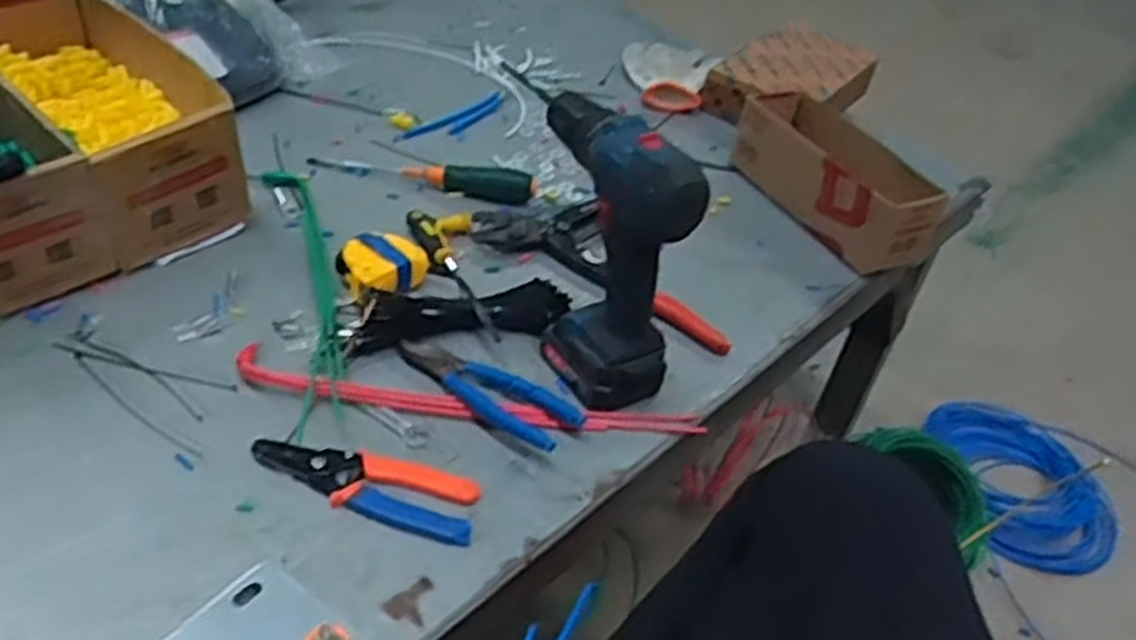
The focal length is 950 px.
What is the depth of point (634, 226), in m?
0.712
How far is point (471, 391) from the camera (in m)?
0.733
